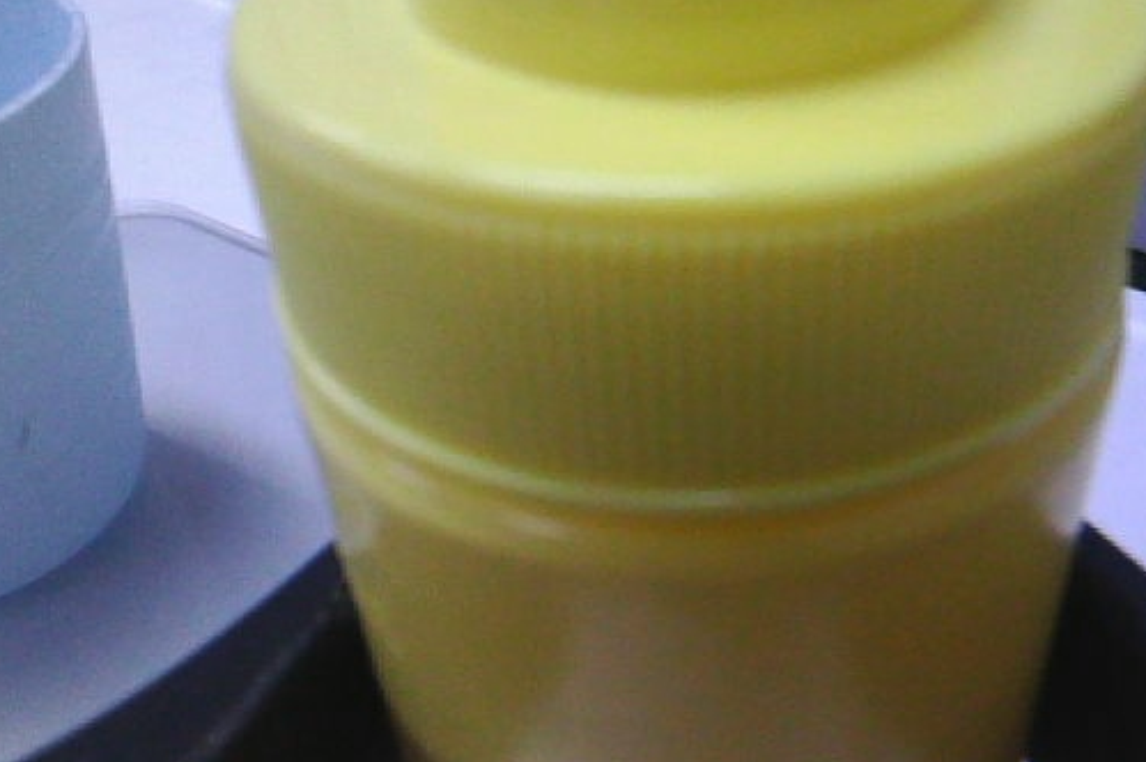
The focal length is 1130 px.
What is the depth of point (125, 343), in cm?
18.8
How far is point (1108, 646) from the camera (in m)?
0.089
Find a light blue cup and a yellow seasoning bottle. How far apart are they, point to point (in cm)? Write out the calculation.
Light blue cup: at (31, 310), depth ≈ 16.0 cm
Yellow seasoning bottle: at (699, 262), depth ≈ 5.5 cm
Difference across the image ≈ 9.5 cm
Depth difference = 16.0 - 5.5 = 10.5 cm
Total distance = √(difference across the image² + depth difference²) = √(9.5² + 10.5²) = 14.2 cm
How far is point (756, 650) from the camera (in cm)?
6.8
